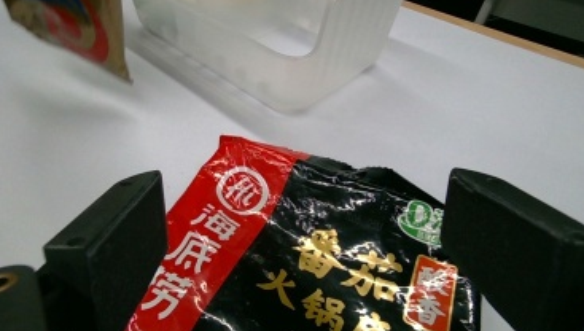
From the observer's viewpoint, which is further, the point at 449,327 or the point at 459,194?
the point at 449,327

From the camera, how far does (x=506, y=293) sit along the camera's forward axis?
74 mm

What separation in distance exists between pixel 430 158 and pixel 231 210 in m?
0.152

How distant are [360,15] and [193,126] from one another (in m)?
0.140

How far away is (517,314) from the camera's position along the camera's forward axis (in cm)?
7.1

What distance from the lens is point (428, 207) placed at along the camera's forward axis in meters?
0.167

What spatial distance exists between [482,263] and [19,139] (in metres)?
0.274

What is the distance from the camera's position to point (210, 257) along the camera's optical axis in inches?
5.55

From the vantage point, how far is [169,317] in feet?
0.395

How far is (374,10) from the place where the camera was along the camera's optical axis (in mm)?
249

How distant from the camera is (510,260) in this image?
2.85 inches

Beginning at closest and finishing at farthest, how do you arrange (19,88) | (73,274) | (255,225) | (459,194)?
1. (73,274)
2. (459,194)
3. (255,225)
4. (19,88)

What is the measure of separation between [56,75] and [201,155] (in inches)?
6.30

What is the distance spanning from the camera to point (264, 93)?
262 millimetres

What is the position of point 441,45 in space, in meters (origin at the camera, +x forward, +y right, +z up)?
(0.364, 0.154, 0.124)

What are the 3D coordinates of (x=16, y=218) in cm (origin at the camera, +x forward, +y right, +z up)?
(18.4, -15.4, -3.0)

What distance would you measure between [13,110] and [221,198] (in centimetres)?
19.4

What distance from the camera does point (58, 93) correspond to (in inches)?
10.29

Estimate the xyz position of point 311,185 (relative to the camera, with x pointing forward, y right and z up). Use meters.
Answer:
(0.178, 0.009, -0.010)

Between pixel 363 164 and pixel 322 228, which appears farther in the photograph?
pixel 363 164

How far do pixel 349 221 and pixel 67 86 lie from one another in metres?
0.248

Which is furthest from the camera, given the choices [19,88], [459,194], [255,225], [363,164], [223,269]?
[19,88]
